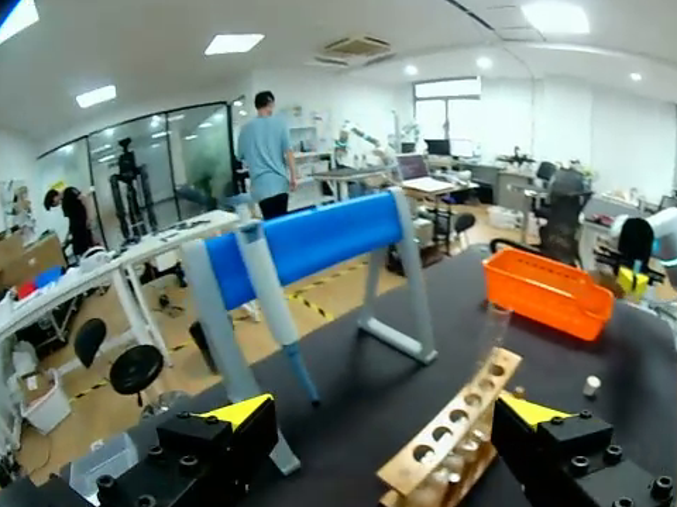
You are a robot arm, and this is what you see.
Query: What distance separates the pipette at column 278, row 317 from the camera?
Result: Close to 27 cm.
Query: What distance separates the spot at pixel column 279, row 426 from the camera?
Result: Close to 36 cm.
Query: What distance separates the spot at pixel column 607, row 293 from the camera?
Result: Close to 45 cm.
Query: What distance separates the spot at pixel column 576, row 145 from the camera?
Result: Close to 348 cm.
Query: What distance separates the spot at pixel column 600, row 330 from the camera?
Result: Close to 44 cm.
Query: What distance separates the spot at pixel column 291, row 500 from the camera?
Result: Close to 25 cm.
